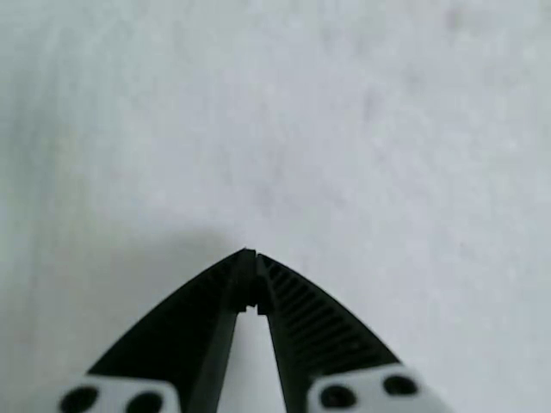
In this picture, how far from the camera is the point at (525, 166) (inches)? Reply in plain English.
From the lens, the point at (525, 166) is about 5.4 in away.
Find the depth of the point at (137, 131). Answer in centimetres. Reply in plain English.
Relative to the camera, the point at (137, 131) sits at a depth of 15.0 cm.
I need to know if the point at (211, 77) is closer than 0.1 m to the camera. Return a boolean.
False
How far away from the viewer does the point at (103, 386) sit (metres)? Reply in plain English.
In camera coordinates, the point at (103, 386) has a depth of 0.074 m.
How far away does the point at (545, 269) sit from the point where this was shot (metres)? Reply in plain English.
From where the picture was taken, the point at (545, 269) is about 0.134 m away.
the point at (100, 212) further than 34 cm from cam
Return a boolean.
False
